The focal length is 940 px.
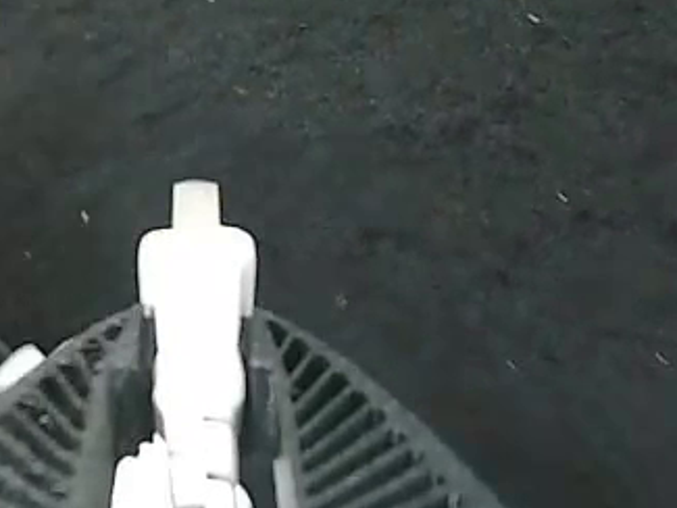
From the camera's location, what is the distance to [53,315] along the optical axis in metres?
0.201

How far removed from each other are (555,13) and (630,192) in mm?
46

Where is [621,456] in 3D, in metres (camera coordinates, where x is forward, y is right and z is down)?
(0.197, 0.056, 0.040)

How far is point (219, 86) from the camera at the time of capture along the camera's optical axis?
217 millimetres

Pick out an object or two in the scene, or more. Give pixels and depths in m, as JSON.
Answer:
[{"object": "white two-prong plug", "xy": [194, 319], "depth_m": 0.125}]

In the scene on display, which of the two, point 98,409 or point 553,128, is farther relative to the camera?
point 553,128

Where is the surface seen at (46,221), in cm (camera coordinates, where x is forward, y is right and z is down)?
(20.7, -6.5, -0.7)

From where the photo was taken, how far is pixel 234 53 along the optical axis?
21.9cm

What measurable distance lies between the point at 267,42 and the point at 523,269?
0.257ft

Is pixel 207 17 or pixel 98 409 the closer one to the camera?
pixel 98 409

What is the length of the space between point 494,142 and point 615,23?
0.042 m

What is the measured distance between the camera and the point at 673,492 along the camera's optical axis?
0.196 m

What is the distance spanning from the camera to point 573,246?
209 mm

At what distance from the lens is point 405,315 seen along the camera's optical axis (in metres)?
0.203

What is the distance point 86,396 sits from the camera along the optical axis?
11.0 cm

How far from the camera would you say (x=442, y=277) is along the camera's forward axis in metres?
0.206

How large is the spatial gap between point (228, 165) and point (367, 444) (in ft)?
0.392
